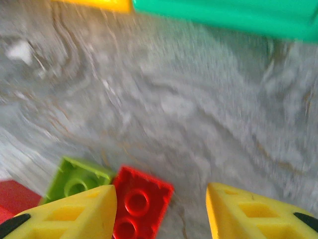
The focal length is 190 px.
For the TCP to reach the red lego located at (138, 205), what translation is needed in the TCP frame? [mm] A rough figure will do.
Answer:
left 13, then down 18, then forward 9
